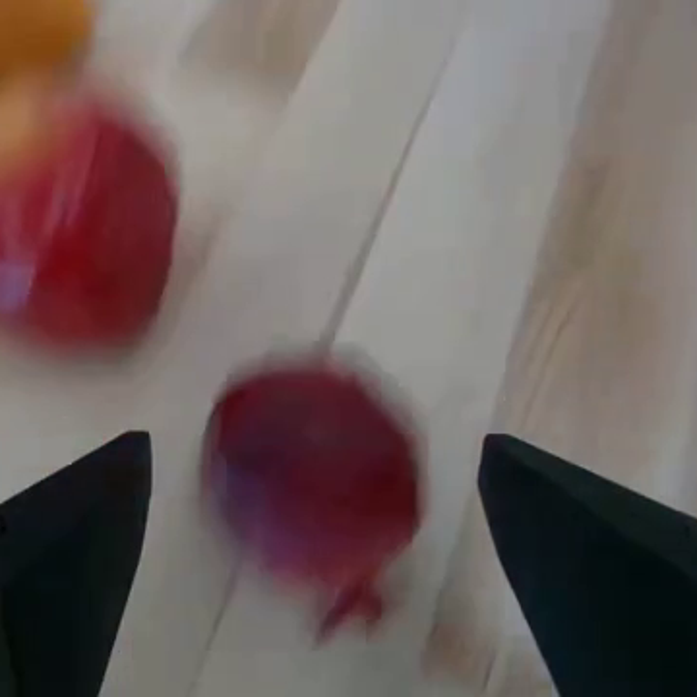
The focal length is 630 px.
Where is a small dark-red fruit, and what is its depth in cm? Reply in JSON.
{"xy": [312, 481], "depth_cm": 11.4}
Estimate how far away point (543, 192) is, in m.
0.183
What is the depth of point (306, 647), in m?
0.140
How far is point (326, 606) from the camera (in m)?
0.143
